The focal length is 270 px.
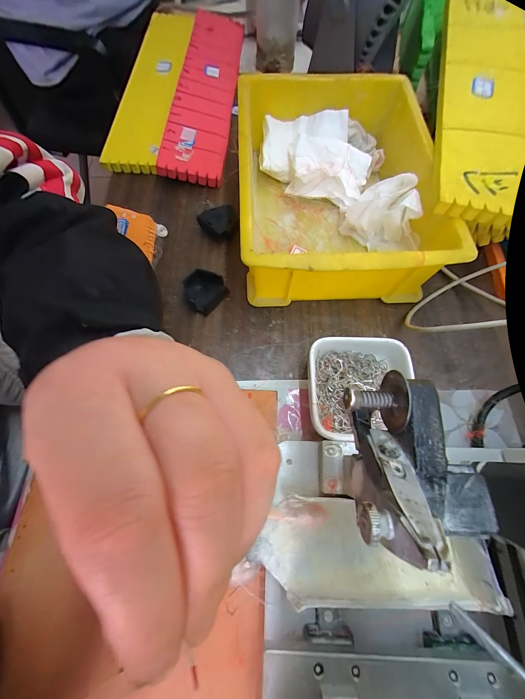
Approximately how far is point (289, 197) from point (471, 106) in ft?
0.591

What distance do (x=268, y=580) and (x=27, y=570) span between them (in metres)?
0.170

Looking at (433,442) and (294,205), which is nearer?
(433,442)

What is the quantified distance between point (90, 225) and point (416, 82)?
392 mm

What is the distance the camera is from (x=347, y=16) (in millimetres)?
268

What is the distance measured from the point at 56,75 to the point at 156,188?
0.593 m

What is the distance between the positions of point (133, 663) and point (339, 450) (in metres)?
0.157

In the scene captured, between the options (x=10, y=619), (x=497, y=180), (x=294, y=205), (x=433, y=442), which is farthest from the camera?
(x=294, y=205)

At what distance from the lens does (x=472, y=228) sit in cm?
27.6

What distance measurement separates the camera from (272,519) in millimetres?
179

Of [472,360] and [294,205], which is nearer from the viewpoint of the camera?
[472,360]

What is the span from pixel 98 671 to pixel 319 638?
0.143m

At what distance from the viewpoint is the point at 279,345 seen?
257 millimetres

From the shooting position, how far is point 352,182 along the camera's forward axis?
0.295 meters

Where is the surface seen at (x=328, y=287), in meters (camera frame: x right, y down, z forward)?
(0.058, -0.055, 0.241)

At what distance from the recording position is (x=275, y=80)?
0.934 feet

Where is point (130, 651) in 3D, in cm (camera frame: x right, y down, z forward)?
(-2.9, 6.6, 5.9)

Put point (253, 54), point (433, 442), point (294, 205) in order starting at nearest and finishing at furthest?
point (433, 442), point (294, 205), point (253, 54)

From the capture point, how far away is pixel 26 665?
167mm

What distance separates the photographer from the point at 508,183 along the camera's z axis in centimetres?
21.5

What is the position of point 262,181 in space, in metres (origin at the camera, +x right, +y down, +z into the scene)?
(0.000, -0.200, 0.321)

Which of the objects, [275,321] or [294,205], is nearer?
[275,321]

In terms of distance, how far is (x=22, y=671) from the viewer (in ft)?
0.542
